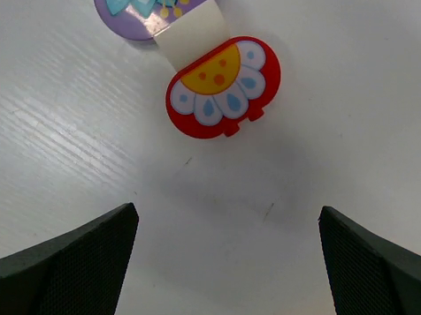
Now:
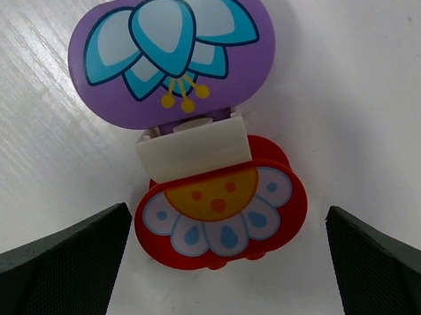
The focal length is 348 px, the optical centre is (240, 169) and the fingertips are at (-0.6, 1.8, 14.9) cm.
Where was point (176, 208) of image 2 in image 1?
[192, 89]
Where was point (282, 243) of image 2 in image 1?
[272, 97]
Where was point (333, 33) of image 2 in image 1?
out of view
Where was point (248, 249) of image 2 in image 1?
[250, 107]
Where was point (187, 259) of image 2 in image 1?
[211, 128]
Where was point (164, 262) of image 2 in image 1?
[195, 136]
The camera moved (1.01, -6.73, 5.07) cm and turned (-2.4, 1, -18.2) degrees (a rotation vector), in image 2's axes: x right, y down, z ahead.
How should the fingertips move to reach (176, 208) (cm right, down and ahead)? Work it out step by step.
Same point in image 1: (192, 89)
Lens distortion: small
Without the rotation = (192, 89) rotated by (2.4, -1, 18.2) degrees = (215, 61)
Disparity in y = 61 - 208 = -147 px
Pixels from centre = 61 - 169 = -108 px
Depth = (focal length * move down - pixels from centre * move ahead) / disparity = (348 * (-6.73) - (-108) * 5.07) / (-147) = (-2342.04 - (-547.56)) / (-147) = -1794.48 / (-147) = 12.2 cm
Right of the camera = (x - centre x) * depth / focal length = (176 - 240) * 12.2 / 348 = -2.2 cm
Down from the camera = (y - centre y) * depth / focal length = (208 - 169) * 12.2 / 348 = 1.4 cm
Offset = (right, down, depth) - fingertips = (-2.2, 1.4, 12.2) - (-0.6, 1.8, 14.9) = (-1.6, -0.4, -2.7) cm
If I closed now, would that point be between the fingertips? no
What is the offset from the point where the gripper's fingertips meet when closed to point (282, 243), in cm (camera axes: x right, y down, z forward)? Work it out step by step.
Same point in image 1: (272, 97)
Lens distortion: small
Without the rotation = (272, 97) rotated by (2.4, -1, 18.2) degrees = (290, 95)
Disparity in y = 95 - 243 = -148 px
Pixels from centre = 95 - 169 = -74 px
Depth = (focal length * move down - pixels from centre * move ahead) / disparity = (348 * (-6.73) - (-74) * 5.07) / (-148) = (-2342.04 - (-375.18)) / (-148) = -1966.86 / (-148) = 13.3 cm
Right of the camera = (x - centre x) * depth / focal length = (282 - 240) * 13.3 / 348 = 1.6 cm
Down from the camera = (y - centre y) * depth / focal length = (243 - 169) * 13.3 / 348 = 2.8 cm
Offset = (right, down, depth) - fingertips = (1.6, 2.8, 13.3) - (-0.6, 1.8, 14.9) = (2.2, 1.0, -1.6) cm
If I closed now, would that point be between the fingertips? maybe
